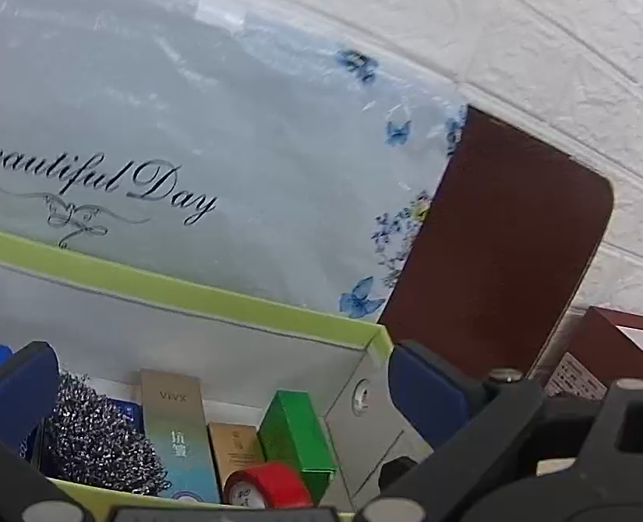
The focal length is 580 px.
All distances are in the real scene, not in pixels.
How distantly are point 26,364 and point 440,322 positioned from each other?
0.403m

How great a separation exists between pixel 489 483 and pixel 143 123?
29.5 centimetres

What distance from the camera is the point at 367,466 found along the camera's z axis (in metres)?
0.353

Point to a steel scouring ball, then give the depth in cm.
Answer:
(107,432), 24.4 cm

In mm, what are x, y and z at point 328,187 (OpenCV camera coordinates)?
(5, -48, 382)

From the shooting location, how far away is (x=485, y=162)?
421 mm

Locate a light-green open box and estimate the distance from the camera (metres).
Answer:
(153, 280), 0.324 metres

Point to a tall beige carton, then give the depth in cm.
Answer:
(177, 435), 31.4 cm

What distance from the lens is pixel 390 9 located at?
0.362 m

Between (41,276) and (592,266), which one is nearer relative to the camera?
(41,276)

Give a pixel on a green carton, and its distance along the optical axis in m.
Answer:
[298,432], 0.307 m

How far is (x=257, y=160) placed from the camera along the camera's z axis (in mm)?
356

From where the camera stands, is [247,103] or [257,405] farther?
[257,405]

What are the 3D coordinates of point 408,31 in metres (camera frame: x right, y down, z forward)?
(0.063, -0.155, 0.373)

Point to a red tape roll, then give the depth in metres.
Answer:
[270, 486], 0.245 metres

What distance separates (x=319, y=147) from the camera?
0.366m

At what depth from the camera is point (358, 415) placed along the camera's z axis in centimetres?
37.6

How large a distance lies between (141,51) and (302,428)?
22.9 centimetres

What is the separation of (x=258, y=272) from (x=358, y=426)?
124 millimetres

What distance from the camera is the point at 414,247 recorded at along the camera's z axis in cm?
43.3

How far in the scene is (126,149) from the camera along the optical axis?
1.057 feet

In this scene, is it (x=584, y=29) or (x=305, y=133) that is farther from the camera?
(x=584, y=29)

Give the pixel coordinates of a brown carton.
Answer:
(237, 447)
